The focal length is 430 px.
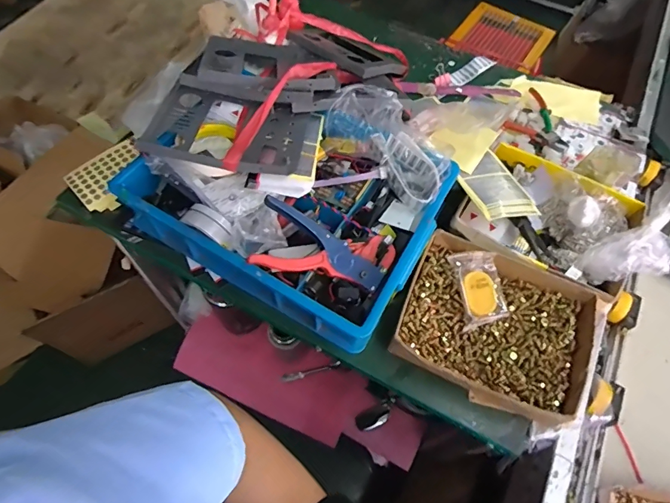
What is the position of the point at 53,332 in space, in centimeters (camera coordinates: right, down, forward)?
(-67.0, 19.3, 101.7)

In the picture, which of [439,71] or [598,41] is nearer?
[439,71]

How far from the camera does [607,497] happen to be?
491mm

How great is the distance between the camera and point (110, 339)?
1204 mm

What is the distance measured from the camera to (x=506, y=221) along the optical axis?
0.597 meters

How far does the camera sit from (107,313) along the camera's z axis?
3.621ft

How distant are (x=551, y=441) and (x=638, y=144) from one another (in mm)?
545

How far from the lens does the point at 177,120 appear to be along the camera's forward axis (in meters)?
0.594

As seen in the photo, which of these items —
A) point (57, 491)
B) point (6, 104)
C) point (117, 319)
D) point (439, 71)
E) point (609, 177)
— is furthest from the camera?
point (6, 104)

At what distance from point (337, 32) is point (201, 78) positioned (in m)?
0.317

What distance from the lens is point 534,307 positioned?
0.540m

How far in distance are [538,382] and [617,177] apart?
1.067 ft

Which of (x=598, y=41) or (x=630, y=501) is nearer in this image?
(x=630, y=501)

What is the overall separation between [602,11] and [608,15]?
0.064m

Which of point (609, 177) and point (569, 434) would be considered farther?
point (609, 177)

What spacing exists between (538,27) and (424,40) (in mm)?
672

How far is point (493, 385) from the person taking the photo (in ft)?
1.621

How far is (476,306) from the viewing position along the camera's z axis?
514 millimetres

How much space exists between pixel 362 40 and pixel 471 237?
45.3 centimetres

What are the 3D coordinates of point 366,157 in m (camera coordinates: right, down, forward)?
(0.044, -0.133, 0.601)

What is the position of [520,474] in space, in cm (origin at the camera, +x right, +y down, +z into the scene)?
(23.4, 28.0, 53.3)

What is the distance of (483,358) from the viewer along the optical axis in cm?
51.9

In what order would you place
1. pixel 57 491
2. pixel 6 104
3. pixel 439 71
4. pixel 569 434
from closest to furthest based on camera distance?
pixel 57 491
pixel 569 434
pixel 439 71
pixel 6 104
